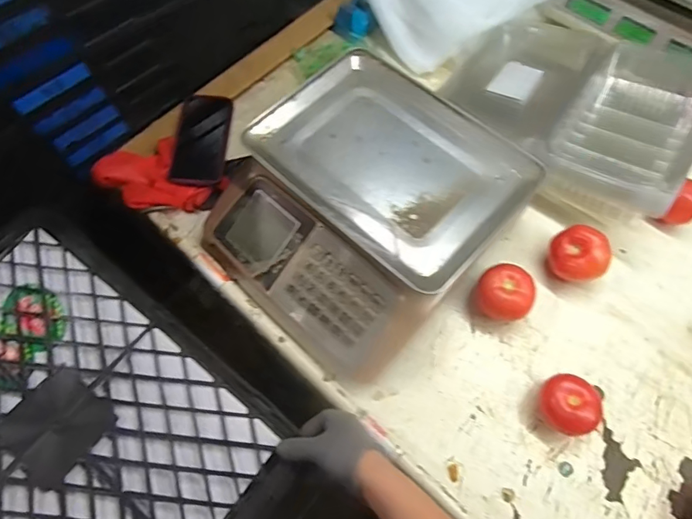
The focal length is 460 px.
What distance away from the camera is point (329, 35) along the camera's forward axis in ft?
2.713

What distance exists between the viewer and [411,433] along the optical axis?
0.562 meters

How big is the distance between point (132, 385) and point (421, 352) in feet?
1.175

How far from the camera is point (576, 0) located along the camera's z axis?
802 millimetres

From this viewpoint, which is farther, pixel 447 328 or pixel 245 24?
pixel 245 24

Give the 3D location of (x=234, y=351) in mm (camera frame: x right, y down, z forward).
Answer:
(-219, 180, 903)

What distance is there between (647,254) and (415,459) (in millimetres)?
441

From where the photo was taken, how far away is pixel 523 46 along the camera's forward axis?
0.795 metres

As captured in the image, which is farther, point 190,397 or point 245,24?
point 245,24

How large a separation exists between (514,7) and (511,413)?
0.658m

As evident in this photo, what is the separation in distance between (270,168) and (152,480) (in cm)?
39.1

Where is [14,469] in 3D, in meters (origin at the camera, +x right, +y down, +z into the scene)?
(-0.370, 0.234, 0.507)

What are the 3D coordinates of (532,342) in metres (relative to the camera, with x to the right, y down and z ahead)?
(0.245, 0.109, 0.612)

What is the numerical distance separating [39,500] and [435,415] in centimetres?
45.6

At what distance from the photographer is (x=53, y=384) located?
547 mm

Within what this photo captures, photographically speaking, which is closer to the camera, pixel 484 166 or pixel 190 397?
pixel 190 397

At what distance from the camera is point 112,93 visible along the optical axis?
0.644 metres

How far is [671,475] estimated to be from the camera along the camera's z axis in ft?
1.775

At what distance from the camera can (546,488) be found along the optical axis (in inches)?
21.09

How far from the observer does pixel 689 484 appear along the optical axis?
53.4cm

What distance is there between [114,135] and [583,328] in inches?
28.89
